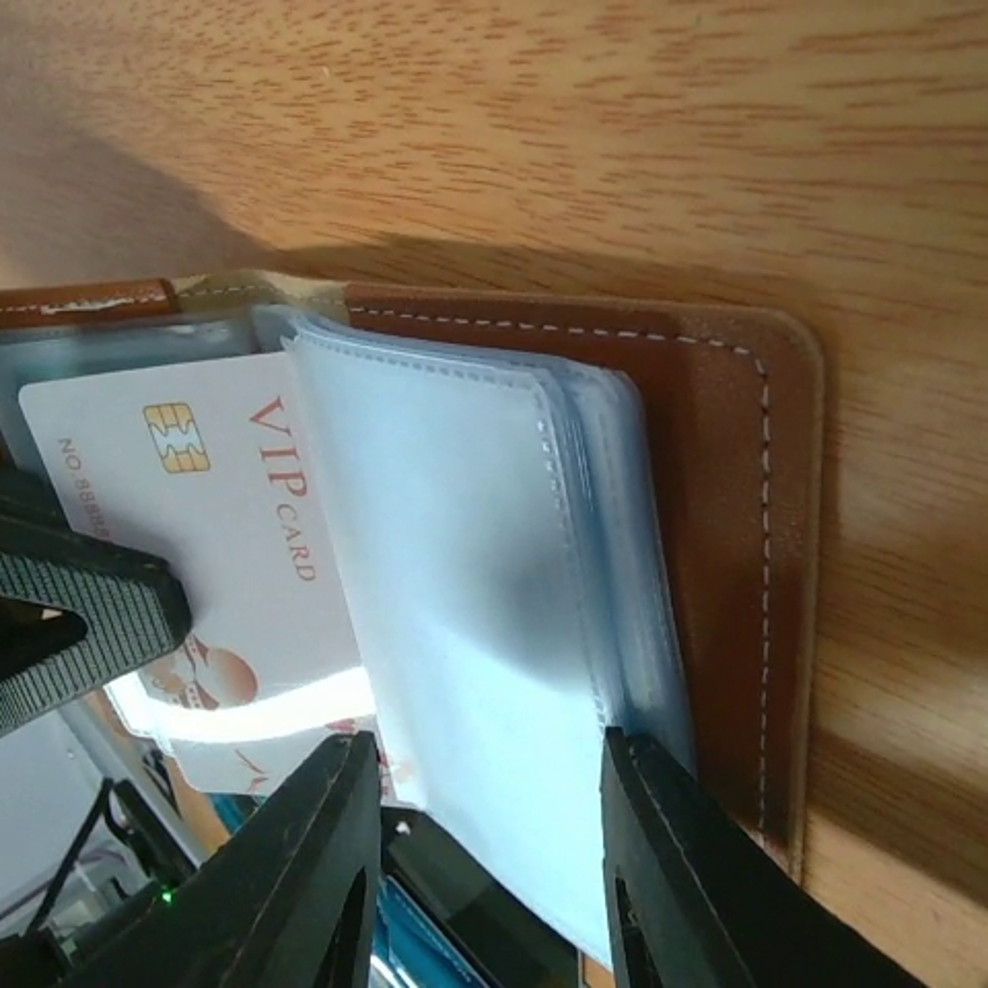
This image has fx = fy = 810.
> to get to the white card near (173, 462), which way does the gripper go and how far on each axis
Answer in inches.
left 1.9 / up 0.8 / forward 1.7
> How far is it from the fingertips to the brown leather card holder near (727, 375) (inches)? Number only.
2.1
